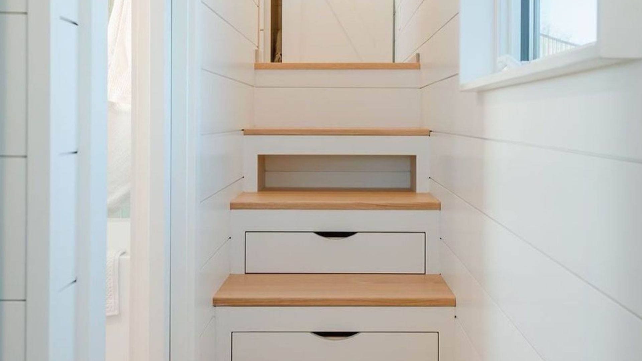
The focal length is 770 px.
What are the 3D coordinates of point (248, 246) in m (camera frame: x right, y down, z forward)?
(-0.25, 0.23, 2.67)

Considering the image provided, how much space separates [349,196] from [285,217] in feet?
1.12

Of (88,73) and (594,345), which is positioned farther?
(88,73)

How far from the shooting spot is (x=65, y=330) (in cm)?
121

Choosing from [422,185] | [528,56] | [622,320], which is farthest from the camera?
[422,185]

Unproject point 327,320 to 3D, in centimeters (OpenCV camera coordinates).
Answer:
(2, 43, 235)

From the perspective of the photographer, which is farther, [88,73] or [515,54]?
[515,54]

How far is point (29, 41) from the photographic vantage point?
113 centimetres

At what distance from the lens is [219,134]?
2.45 meters

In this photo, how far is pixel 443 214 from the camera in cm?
254

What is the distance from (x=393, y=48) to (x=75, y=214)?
3644 mm

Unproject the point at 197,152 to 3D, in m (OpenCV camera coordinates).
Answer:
(-0.34, -0.08, 2.11)

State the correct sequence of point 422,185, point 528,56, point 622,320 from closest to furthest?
1. point 622,320
2. point 528,56
3. point 422,185

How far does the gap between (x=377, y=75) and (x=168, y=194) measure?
1.48m

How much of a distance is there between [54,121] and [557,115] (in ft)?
2.55

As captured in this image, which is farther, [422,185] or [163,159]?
[422,185]

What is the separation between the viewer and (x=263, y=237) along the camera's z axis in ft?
8.74

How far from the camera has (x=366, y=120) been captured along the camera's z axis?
3303mm

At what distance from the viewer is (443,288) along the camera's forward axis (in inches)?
96.0

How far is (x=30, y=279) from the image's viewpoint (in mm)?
1141

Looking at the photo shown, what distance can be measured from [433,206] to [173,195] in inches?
38.8

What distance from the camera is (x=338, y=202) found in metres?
2.66

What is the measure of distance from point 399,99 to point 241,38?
28.9 inches
